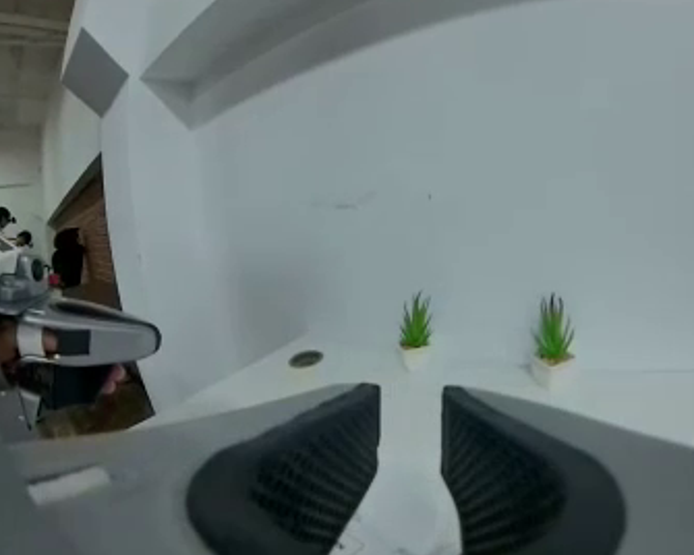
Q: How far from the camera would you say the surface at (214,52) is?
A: 694mm
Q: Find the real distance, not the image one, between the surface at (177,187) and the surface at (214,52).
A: 399mm
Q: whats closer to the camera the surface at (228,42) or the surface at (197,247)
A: the surface at (228,42)
